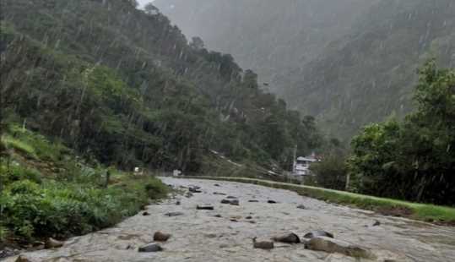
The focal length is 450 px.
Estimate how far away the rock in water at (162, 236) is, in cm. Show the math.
Endpoints: (152, 235), (170, 236)
True span ≈ 32.6 cm
Span in pixels = √((170 − 152)² + (236 − 235)²) = 18 px
Depth = focal length × true span ÷ span in pixels = 450 × 32.6 ÷ 18 = 815.0 cm
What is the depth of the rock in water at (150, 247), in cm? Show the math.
Endpoints: (137, 249), (163, 248)
True span ≈ 40.2 cm
Span in pixels = √((163 − 137)² + (249 − 248)²) = 26 px
Depth = focal length × true span ÷ span in pixels = 450 × 40.2 ÷ 26 = 695.8 cm
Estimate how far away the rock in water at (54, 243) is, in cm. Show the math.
Endpoints: (44, 243), (63, 243)
True span ≈ 30.3 cm
Span in pixels = 63 − 44 = 19 px
Depth = focal length × true span ÷ span in pixels = 450 × 30.3 ÷ 19 = 717.6 cm
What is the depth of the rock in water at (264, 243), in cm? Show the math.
Endpoints: (252, 242), (274, 245)
True span ≈ 37.1 cm
Span in pixels = √((274 − 252)² + (245 − 242)²) = 22 px
Depth = focal length × true span ÷ span in pixels = 450 × 37.1 ÷ 22 = 758.9 cm
